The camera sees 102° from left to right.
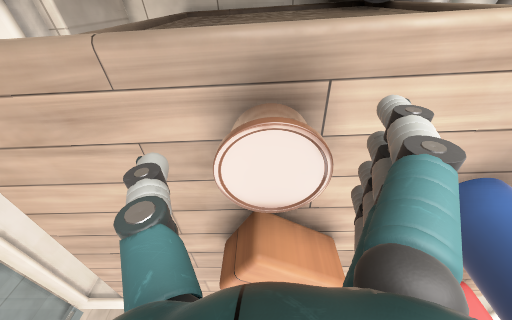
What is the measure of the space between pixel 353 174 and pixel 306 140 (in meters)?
0.132

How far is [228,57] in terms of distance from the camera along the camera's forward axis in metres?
0.179

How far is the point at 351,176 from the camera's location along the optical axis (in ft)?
0.858

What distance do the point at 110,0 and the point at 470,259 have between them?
1.341m

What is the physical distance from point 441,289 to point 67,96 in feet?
0.936

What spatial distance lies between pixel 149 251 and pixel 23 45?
22.9cm

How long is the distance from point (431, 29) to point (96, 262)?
601mm

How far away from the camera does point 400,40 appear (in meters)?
0.169

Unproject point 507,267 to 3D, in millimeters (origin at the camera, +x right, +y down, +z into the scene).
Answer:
(239, 102, 198)

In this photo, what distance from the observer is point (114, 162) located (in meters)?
0.253

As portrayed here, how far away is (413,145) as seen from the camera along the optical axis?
0.072 m

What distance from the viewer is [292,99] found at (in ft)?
0.660

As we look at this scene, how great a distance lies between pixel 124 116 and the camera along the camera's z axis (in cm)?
21.5

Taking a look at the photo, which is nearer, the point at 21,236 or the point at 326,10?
the point at 326,10

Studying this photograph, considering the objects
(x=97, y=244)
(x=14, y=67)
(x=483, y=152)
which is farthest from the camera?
(x=97, y=244)

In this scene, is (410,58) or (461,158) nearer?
(461,158)

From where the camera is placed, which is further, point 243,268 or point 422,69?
point 243,268

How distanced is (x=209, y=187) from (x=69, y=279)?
231.4 centimetres

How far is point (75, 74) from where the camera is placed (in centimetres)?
19.0

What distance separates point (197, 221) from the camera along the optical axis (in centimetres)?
32.4

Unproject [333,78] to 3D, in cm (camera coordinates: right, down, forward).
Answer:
(7.0, -7.4, 18.9)

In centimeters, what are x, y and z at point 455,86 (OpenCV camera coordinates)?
(18.3, -6.7, 19.1)

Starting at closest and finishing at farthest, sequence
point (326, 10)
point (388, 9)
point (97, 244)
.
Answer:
point (97, 244) < point (388, 9) < point (326, 10)
